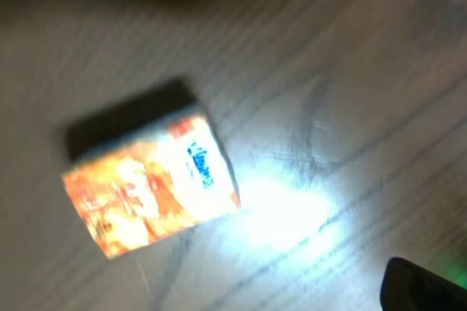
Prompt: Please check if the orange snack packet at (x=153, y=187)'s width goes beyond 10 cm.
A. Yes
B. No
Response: B.

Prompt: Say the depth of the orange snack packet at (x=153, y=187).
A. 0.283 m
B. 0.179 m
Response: B.

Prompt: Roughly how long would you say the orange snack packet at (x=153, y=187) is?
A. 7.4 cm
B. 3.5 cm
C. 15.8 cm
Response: A.

